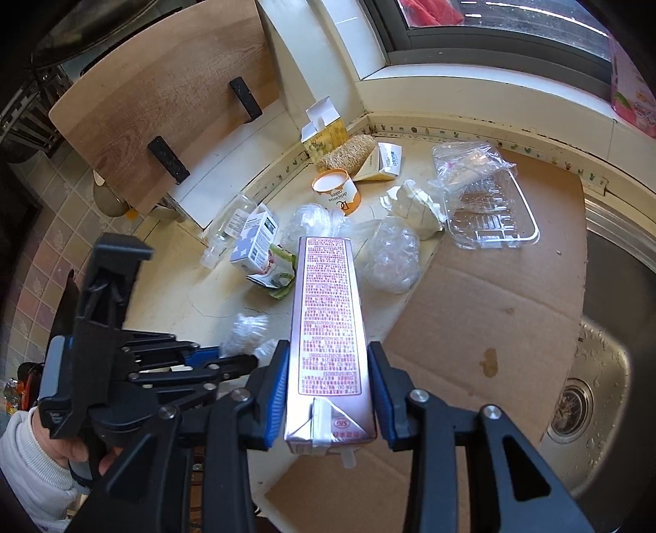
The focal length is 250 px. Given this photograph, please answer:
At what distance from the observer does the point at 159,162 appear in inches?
9.93

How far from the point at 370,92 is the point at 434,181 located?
266 millimetres

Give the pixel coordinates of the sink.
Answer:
(595, 369)

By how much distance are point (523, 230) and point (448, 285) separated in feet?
0.354

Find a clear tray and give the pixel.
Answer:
(488, 213)

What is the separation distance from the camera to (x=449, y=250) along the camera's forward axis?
225 millimetres

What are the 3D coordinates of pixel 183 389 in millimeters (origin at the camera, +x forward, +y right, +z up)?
(122, -88, -65)

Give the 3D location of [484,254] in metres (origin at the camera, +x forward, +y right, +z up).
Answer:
(0.206, 0.148, 0.026)

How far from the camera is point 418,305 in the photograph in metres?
0.211

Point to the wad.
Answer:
(248, 328)

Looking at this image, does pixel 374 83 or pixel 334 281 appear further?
pixel 374 83

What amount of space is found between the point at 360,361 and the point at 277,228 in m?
0.295

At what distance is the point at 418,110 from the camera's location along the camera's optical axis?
13.07 inches

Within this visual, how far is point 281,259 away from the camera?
300 mm

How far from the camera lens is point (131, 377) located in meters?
0.109

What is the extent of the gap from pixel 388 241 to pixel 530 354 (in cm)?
15.4

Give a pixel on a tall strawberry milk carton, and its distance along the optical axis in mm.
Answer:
(326, 308), 126 mm

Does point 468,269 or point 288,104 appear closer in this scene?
point 468,269

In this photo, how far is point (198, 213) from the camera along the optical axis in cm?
36.7

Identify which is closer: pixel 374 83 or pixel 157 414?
pixel 157 414

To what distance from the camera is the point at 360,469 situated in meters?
0.154
